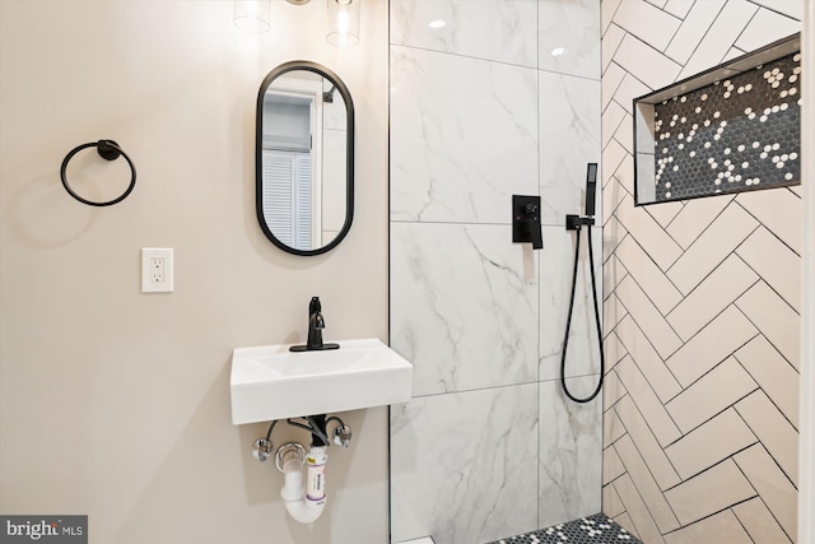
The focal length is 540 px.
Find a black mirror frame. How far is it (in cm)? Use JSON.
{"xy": [260, 159], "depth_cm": 143.8}
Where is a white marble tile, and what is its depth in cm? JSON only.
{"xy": [460, 138], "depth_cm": 164.3}
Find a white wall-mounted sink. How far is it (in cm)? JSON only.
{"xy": [316, 380], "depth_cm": 126.2}
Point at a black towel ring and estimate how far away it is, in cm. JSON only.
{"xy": [106, 154], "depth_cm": 132.7}
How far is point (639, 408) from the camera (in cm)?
170.5
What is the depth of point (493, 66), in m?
1.680
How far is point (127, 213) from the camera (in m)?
1.362
